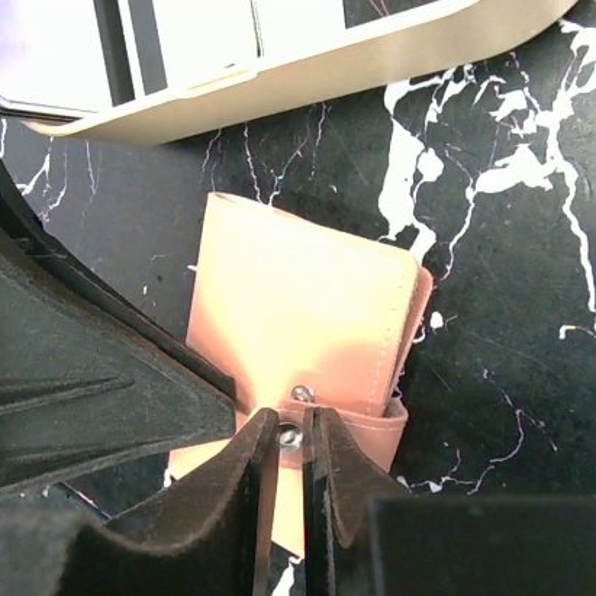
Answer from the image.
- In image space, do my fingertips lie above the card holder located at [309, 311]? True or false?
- false
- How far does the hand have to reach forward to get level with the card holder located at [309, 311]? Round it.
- about 3 cm
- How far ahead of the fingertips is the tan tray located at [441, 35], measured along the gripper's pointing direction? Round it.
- about 4 cm
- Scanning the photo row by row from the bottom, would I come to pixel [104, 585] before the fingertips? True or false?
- true
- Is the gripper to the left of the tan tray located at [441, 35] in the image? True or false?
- true
